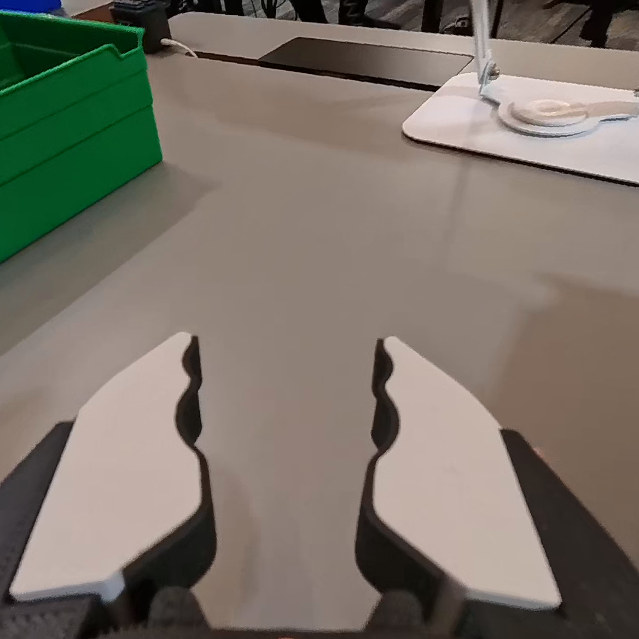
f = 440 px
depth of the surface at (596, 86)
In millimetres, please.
479
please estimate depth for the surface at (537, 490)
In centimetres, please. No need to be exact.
8
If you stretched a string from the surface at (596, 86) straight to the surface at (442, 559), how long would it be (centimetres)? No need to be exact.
55
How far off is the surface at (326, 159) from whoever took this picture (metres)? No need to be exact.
0.42
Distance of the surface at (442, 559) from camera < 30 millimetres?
No.
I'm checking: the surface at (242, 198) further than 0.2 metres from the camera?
Yes.
